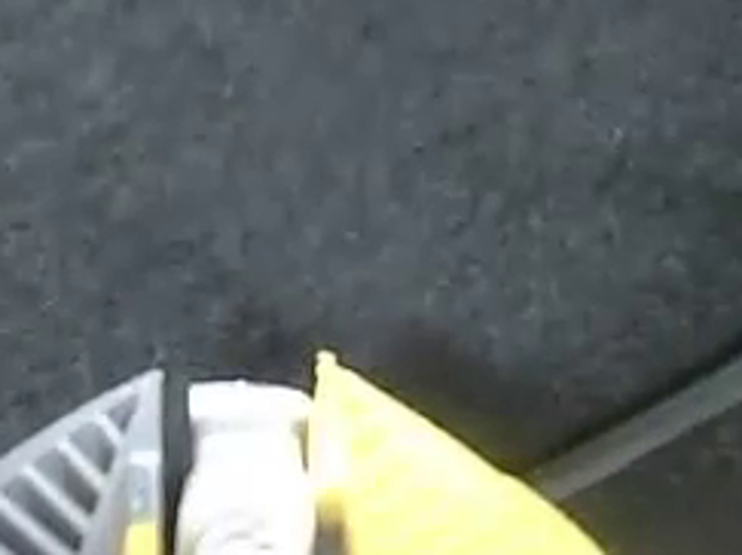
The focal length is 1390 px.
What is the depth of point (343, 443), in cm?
12.0
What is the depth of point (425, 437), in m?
0.12
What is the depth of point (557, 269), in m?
0.13
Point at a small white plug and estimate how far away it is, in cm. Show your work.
Position in the image: (245, 541)
Endpoints: (174, 536), (311, 540)
Apparent size = √((311 − 174)² + (540 − 536)²) = 137 px
Real size ≈ 1.1 cm
Depth = focal length × real size ÷ apparent size = 1390 × 1.1 ÷ 137 = 11.2 cm
